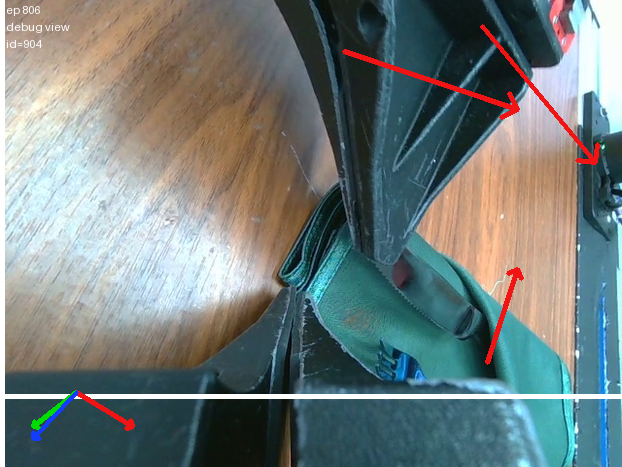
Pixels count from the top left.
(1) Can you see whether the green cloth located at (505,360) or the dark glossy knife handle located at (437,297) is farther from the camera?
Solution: The green cloth
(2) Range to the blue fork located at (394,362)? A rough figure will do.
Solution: 179 mm
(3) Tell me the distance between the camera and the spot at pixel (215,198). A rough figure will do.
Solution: 142 mm
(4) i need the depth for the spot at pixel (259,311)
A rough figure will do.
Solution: 148 mm
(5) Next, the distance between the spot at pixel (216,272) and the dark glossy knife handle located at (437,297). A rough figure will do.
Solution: 107 mm
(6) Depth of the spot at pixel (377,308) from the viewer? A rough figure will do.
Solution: 182 mm
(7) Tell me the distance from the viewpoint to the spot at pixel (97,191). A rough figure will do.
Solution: 117 mm
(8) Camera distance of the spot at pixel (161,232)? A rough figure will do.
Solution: 128 mm
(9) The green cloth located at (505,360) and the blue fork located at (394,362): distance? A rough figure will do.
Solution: 80 mm
